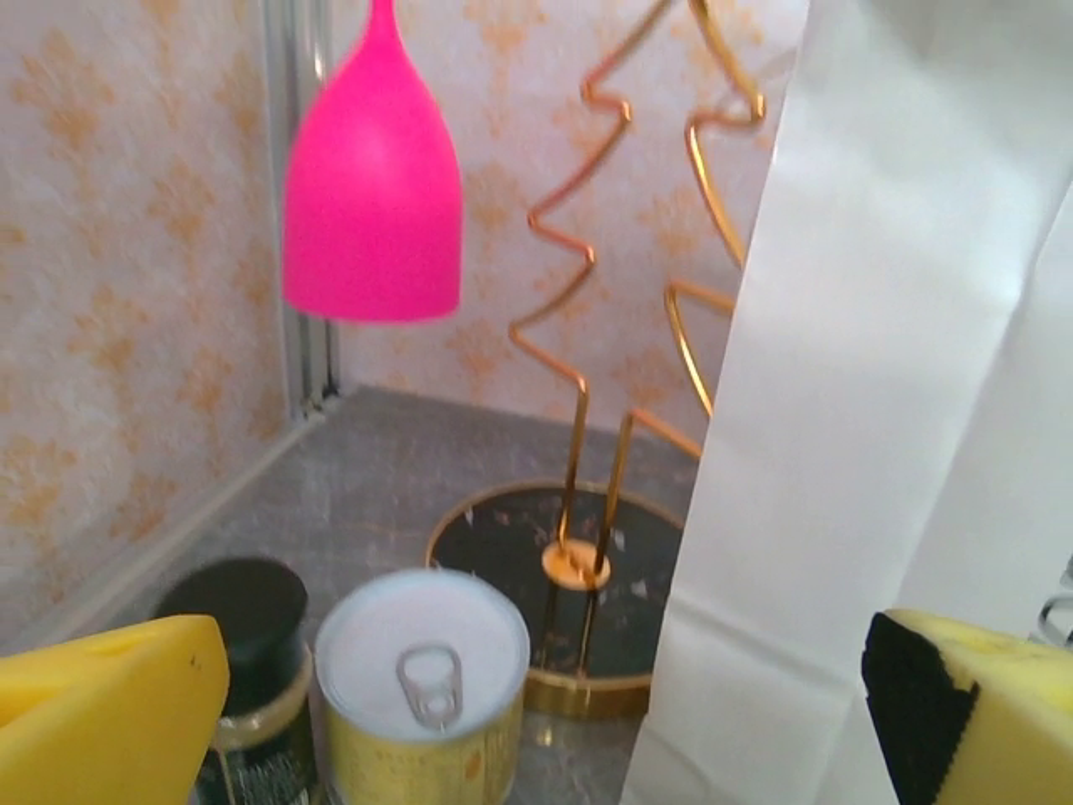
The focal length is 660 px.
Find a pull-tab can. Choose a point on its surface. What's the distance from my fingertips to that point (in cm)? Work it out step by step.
Where the fingertips would meet: pixel (536, 648), depth ~ 9.4 cm
Pull-tab can: pixel (423, 688), depth ~ 21.8 cm
Forward = object depth - fingertip depth = 21.8 - 9.4 = 12.4 cm
Right of the fingertips ~ -3.6 cm
Down from the fingertips ~ 6.0 cm
Straight-line distance = sqrt(forward**2 + right**2 + down**2) = sqrt(12.4**2 + (-3.6)**2 + 6.0**2) = 14.2 cm
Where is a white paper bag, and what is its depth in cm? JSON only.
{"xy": [906, 336], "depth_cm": 14.2}
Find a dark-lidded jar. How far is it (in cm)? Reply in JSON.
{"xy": [252, 621], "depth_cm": 18.0}
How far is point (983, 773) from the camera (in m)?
0.069
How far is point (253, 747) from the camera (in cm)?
18.9
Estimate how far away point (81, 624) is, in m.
0.312
